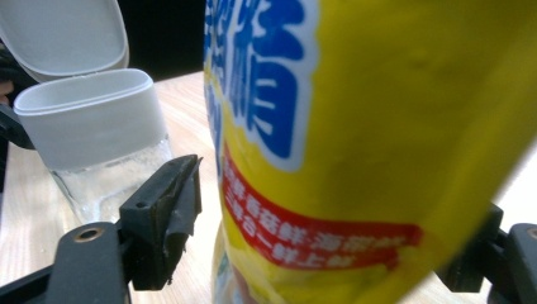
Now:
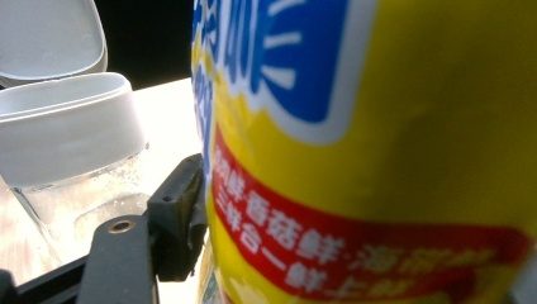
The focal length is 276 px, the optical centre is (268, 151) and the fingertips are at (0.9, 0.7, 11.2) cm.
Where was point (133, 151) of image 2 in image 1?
[154, 141]
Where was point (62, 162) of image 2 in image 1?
[92, 150]
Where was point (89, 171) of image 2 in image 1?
[116, 158]
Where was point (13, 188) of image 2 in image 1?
[51, 171]
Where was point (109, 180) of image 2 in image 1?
[134, 166]
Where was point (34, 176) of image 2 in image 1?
[69, 161]
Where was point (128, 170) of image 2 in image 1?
[150, 157]
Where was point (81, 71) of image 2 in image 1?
[105, 67]
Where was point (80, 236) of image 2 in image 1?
[105, 217]
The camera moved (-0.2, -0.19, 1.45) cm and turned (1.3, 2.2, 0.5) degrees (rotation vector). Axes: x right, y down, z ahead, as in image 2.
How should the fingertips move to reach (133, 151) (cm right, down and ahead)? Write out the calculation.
In image 1: (154, 141)
Lens distortion: small
Corrected for the turn = (154, 141) rotated by (-1.3, -2.2, -0.5) degrees = (141, 148)
Shift in x = 141 - 133 = 8 px, too small to triangulate
Depth by eye ≈ 16.0 cm
Right of the camera = (x - centre x) · depth / focal length = (133 - 268) · 16.0 / 276 = -7.8 cm
Down from the camera = (y - centre y) · depth / focal length = (151 - 151) · 16.0 / 276 = 0.0 cm
From the fingertips = (right, down, depth) - fingertips = (-7.8, 0.0, 16.0) - (0.9, 0.7, 11.2) = (-8.7, -0.7, 4.8) cm
Is that point where the fingertips would close? no
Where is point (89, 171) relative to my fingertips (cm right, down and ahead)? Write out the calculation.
In image 1: (116, 158)
Lens distortion: small
Corrected for the turn = (116, 158) rotated by (-1.3, -2.2, -0.5) degrees = (102, 166)
Shift in x = 102 - 89 = 13 px
Pixels from centre = 102 - 268 = -166 px
Depth = (focal length · move right - pixels from centre · move ahead) / shift = (276 · (-0.2) - (-166) · 1.45) / 13 = (-55.2 - (-240.7)) / 13 = 185.5 / 13 = 14.3 cm
Right of the camera = (x - centre x) · depth / focal length = (89 - 268) · 14.3 / 276 = -9.3 cm
Down from the camera = (y - centre y) · depth / focal length = (171 - 151) · 14.3 / 276 = 1.0 cm
From the fingertips = (right, down, depth) - fingertips = (-9.3, 1.0, 14.3) - (0.9, 0.7, 11.2) = (-10.2, 0.3, 3.1) cm
Is that point where the fingertips would close? no
